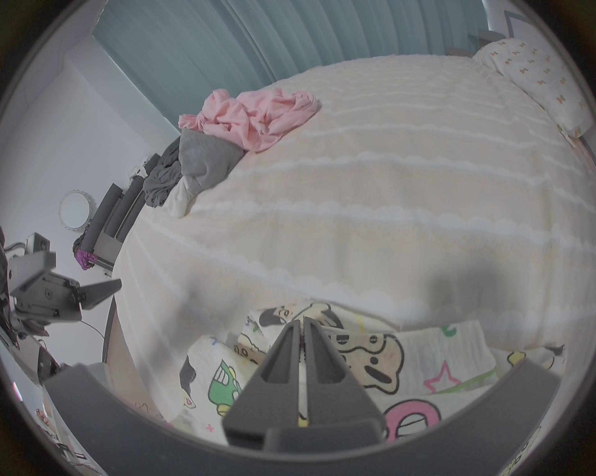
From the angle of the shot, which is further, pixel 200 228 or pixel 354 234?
pixel 200 228

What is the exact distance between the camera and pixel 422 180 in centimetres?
13.1

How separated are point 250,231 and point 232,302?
0.086 m

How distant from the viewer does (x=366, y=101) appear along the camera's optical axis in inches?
9.46

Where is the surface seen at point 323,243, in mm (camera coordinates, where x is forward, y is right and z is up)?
(148, 24, -4)

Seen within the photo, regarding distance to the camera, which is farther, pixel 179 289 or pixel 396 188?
pixel 179 289

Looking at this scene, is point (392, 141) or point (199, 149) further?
point (199, 149)

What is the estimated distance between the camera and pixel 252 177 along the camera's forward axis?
0.825ft

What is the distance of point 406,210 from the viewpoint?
0.415 feet

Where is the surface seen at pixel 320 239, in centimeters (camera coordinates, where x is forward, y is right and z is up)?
(15.1, 2.2, -0.1)

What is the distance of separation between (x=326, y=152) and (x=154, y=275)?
15.72 inches

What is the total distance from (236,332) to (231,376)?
5.2 centimetres

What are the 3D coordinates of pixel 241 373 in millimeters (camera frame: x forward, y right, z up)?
(96, -43, -103)

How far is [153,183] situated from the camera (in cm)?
43.7

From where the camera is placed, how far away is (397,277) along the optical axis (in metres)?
0.109

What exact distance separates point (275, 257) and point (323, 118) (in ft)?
0.911

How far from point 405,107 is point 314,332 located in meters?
0.343

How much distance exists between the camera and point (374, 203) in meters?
0.143

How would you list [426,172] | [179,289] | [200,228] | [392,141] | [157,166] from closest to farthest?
[426,172] < [392,141] < [179,289] < [200,228] < [157,166]

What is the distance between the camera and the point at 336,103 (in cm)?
28.1

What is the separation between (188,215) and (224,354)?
0.962 ft

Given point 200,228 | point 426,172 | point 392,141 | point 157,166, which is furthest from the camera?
point 157,166

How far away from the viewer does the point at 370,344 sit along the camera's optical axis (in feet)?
0.248
